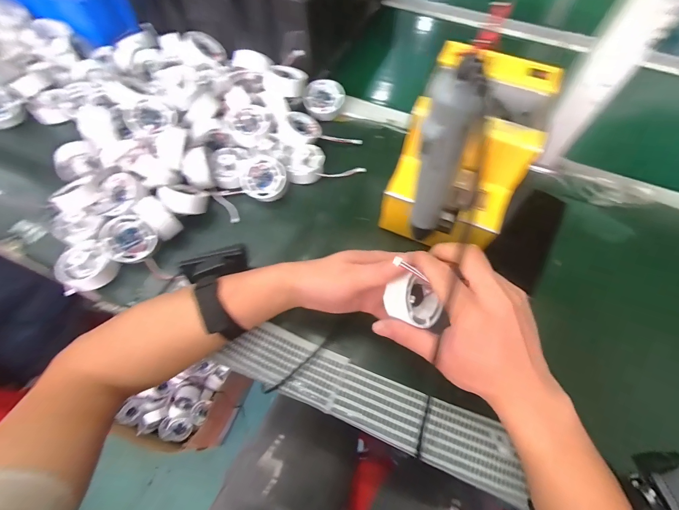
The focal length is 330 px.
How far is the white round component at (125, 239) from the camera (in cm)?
39.6
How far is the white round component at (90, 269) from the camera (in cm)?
39.0
